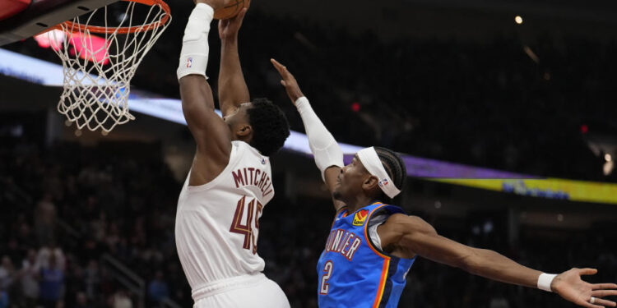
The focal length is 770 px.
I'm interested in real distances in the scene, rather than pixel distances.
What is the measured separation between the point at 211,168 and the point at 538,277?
1.40 m

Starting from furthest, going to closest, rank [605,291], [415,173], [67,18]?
1. [415,173]
2. [67,18]
3. [605,291]

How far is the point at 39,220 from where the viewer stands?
36.8 feet

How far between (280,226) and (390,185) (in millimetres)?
11839

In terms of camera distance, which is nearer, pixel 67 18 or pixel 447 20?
pixel 67 18

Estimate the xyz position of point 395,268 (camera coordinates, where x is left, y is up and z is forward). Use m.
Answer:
(-0.39, -0.51, 3.43)

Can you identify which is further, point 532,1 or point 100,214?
point 532,1

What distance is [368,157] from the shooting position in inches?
145

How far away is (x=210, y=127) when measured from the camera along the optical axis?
324 cm

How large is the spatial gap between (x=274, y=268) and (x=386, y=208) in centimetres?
989

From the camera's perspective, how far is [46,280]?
32.4ft

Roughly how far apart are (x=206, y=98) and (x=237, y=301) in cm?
87

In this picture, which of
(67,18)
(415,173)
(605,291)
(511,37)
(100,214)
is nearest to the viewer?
(605,291)

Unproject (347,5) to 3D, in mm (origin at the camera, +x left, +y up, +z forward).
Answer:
(-943, 3593, 18531)

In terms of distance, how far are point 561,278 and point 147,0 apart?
2.54 m

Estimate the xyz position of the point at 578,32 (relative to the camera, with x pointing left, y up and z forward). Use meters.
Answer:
(-7.09, 3.19, 20.14)

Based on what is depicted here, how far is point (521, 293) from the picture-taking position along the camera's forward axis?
15.5m

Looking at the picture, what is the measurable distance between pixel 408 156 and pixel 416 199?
495 cm

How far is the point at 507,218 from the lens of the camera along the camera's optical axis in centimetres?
2103

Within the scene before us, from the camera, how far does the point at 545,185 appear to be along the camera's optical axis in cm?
1842

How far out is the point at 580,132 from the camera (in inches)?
751

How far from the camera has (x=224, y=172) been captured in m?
3.30

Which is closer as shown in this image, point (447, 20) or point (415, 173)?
point (415, 173)
